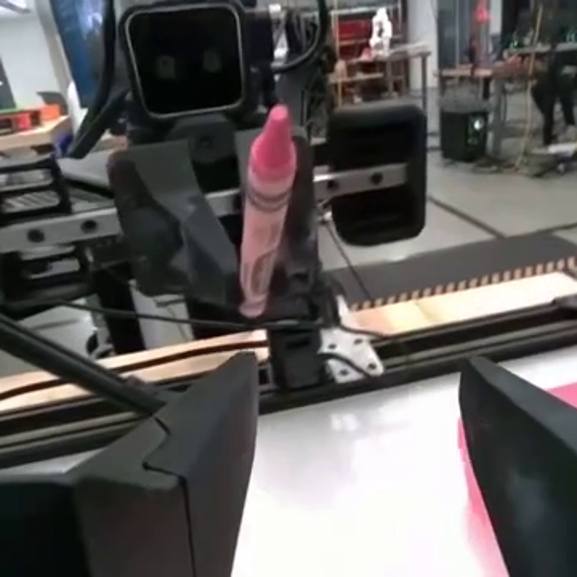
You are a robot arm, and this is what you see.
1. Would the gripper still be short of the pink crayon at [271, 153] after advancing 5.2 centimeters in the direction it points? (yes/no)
no
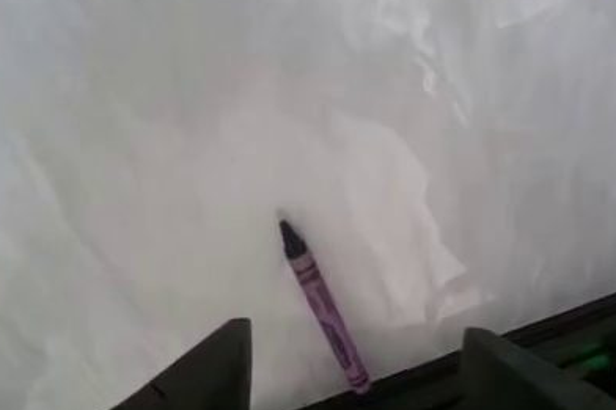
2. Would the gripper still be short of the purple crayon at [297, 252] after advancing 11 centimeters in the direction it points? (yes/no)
no
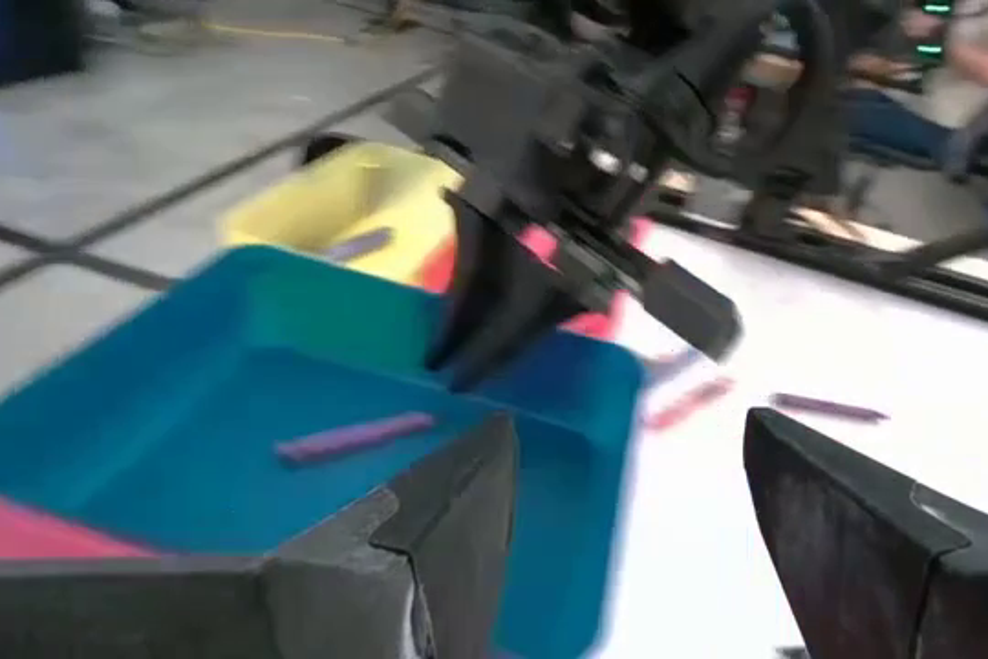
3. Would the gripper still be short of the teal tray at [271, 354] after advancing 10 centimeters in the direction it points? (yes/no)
yes
